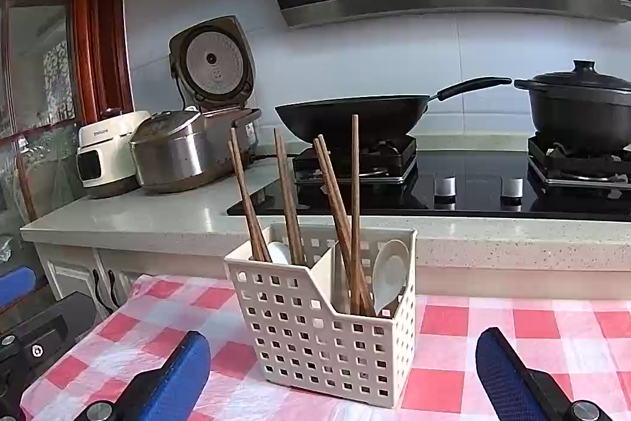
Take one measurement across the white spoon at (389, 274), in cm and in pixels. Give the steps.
True size ≈ 6.3 cm
Endpoints: (385, 306), (395, 240)
Apparent size = √((395 − 385)² + (306 − 240)²) = 67 px
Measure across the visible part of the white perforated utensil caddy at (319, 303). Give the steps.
True size ≈ 16.1 cm
Endpoints: (319, 392), (320, 225)
Apparent size = √((320 − 319)² + (392 − 225)²) = 167 px
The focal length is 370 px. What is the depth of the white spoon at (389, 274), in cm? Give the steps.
Distance from the camera = focal length × true size ÷ apparent size = 370 × 6.3 ÷ 67 = 34.8 cm
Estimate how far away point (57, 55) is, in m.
0.977
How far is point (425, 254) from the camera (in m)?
0.444
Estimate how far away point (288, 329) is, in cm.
32.2
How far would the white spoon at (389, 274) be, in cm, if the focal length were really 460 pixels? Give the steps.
Distance from the camera = focal length × true size ÷ apparent size = 460 × 6.3 ÷ 67 = 43.3 cm
